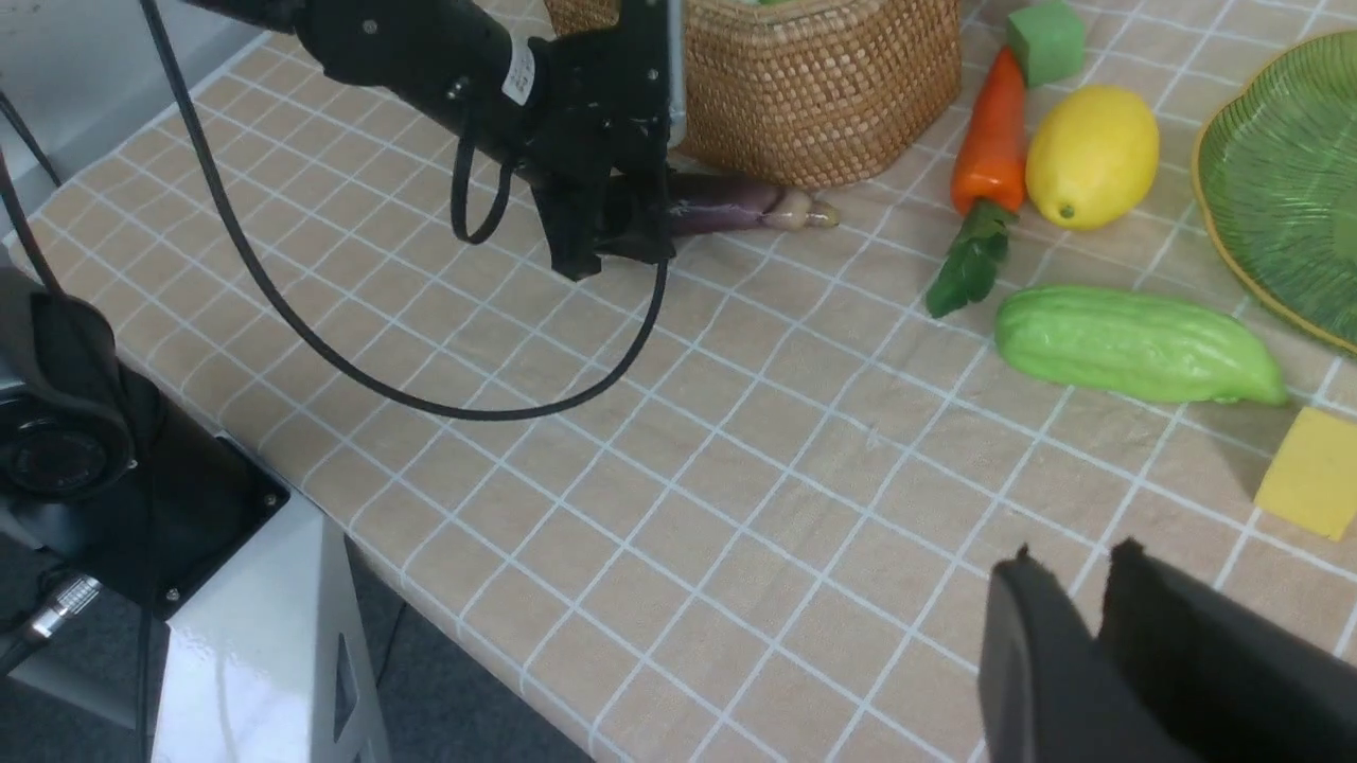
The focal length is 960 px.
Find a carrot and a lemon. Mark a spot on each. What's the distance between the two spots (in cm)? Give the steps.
Carrot: pixel (991, 157), depth ≈ 53.9 cm
Lemon: pixel (1095, 141), depth ≈ 50.0 cm
Gap across the image ≈ 4.2 cm
Depth gap = 53.9 - 50.0 = 3.9 cm
Straight-line distance = √(gap across the image² + depth gap²) = √(4.2² + 3.9²) = 5.7 cm
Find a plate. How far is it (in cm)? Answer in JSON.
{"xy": [1274, 155], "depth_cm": 53.2}
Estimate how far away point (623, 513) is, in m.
0.50
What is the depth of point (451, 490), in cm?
54.0
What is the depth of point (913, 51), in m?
0.56
